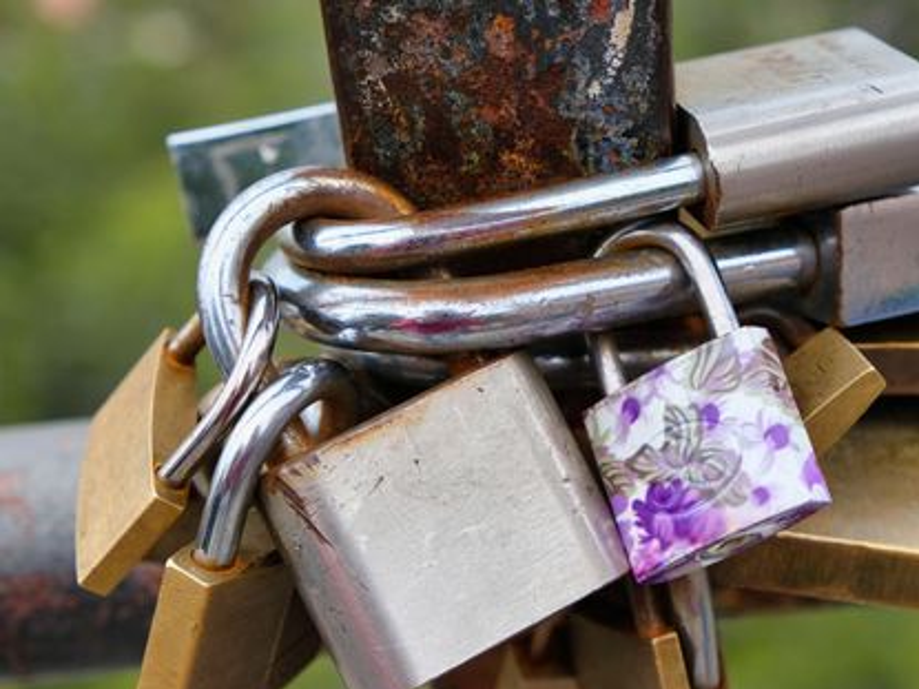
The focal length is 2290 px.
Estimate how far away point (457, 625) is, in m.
0.346
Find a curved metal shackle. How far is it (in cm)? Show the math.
Position in the image: (530, 297)
Opposite edges: (286, 320), (813, 266)
Span in the image = √((813 − 286)² + (320 − 266)²) = 530 px
Physical span ≈ 8.2 cm
Distance from the camera = focal length × physical span ÷ span in the image = 2290 × 8.2 ÷ 530 = 35.4 cm
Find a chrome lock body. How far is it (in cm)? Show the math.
Position in the image: (441, 528)
Opposite edges: (313, 612), (574, 444)
Span in the image = √((574 − 313)² + (612 − 444)²) = 310 px
Physical span ≈ 4.7 cm
Distance from the camera = focal length × physical span ÷ span in the image = 2290 × 4.7 ÷ 310 = 34.7 cm
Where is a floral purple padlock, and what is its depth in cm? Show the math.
Position in the image: (700, 437)
Opposite edges: (692, 233), (705, 566)
Span in the image = √((705 − 692)² + (566 − 233)²) = 333 px
Physical span ≈ 5.1 cm
Distance from the camera = focal length × physical span ÷ span in the image = 2290 × 5.1 ÷ 333 = 35.1 cm
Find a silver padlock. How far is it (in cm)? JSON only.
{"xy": [727, 162], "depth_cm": 36.1}
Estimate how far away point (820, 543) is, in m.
0.377
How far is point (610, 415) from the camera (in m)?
0.353
